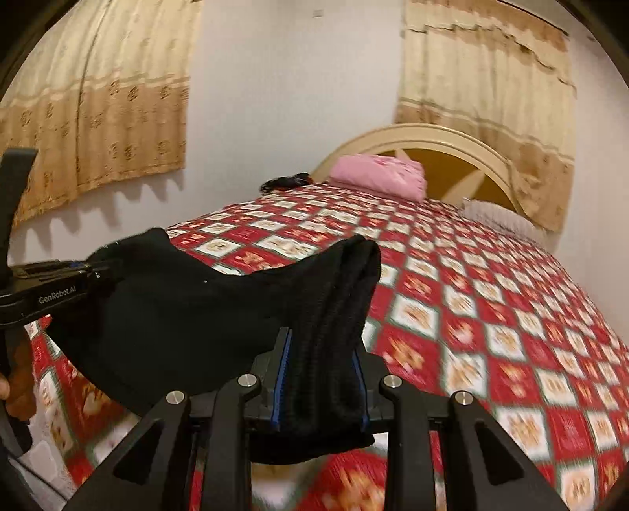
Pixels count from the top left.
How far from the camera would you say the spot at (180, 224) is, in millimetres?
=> 685 millimetres.
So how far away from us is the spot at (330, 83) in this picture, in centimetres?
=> 156.5 centimetres.
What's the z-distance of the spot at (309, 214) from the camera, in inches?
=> 33.0 inches.
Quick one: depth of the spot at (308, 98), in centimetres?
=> 168.3 centimetres.
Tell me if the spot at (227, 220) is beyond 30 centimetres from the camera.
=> Yep.
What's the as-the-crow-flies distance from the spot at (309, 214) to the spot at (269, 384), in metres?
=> 0.794 metres.
